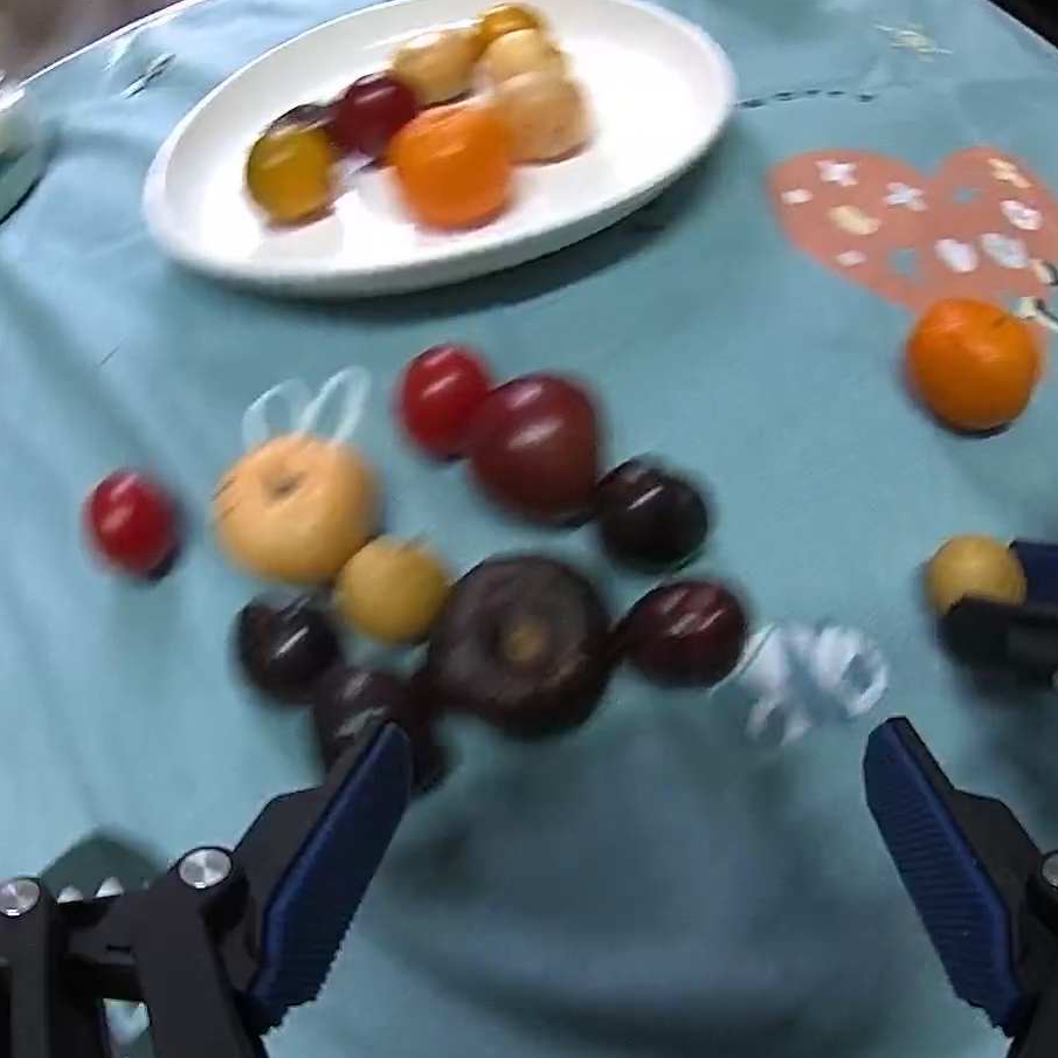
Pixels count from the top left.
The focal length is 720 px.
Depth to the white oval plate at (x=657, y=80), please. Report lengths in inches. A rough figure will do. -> 11
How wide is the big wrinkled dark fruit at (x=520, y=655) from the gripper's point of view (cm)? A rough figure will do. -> 4
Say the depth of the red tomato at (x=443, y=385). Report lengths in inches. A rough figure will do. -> 7
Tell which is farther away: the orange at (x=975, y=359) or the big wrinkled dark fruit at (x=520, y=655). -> orange
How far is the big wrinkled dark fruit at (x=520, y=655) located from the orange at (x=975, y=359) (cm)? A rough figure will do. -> 16
